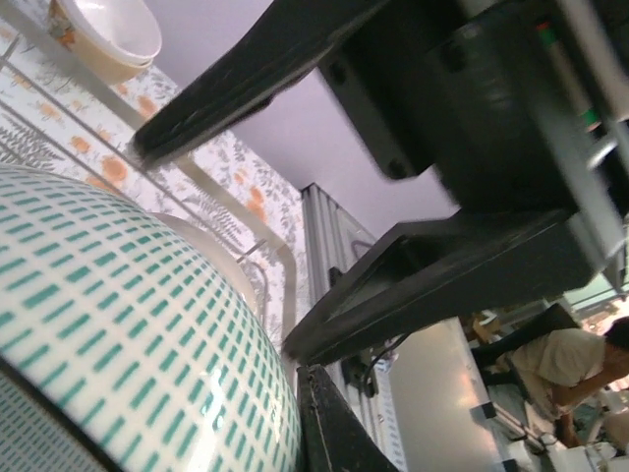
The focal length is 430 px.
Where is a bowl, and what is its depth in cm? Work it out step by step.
Position in the image: (115, 48)
Edges: (58, 42), (161, 42)
Size in the image = 161 - 58 = 103 px
True size ≈ 10.9 cm
Distance from the camera = focal length × true size / size in the image = 430 × 10.9 / 103 = 45.5 cm
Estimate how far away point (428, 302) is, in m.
0.105
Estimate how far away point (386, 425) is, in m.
0.564
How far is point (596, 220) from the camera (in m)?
0.102
